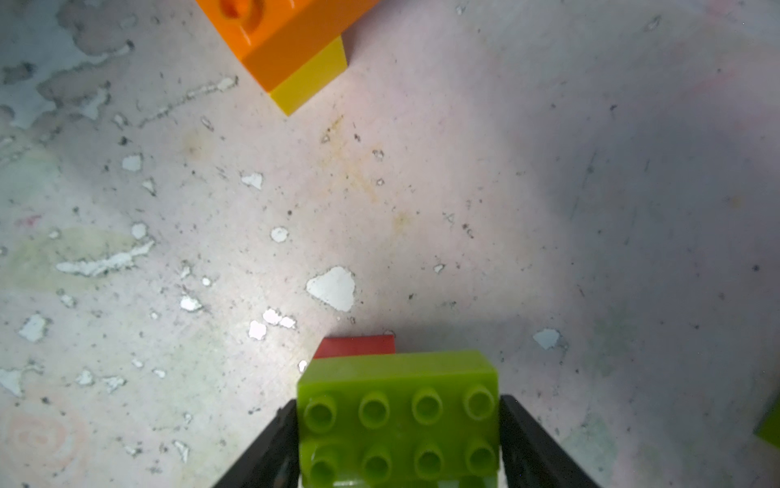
Does the hand show up to the left of the red brick near (x=358, y=346) in the frame?
[A] No [B] Yes
A
To move the red brick near (x=358, y=346) onto the spot where the lime brick near (x=397, y=417) is, which way and how far in camera left/right, up/down and forward/back? In cm, please. A rough figure will do.
2 cm right / 1 cm down / 3 cm back
